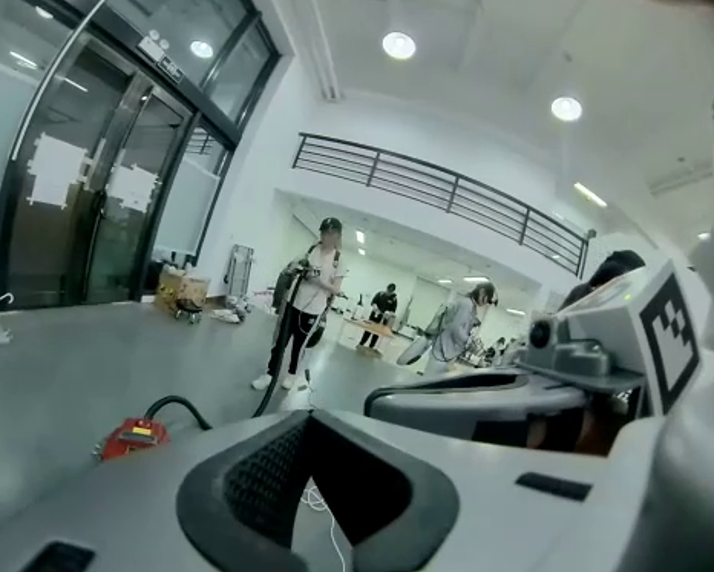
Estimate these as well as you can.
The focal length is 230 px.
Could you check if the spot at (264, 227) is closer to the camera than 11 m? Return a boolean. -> true
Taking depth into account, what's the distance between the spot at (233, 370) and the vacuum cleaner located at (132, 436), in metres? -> Around 1.52 m.
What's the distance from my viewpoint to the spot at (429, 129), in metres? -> Roughly 4.24 m from the viewpoint.
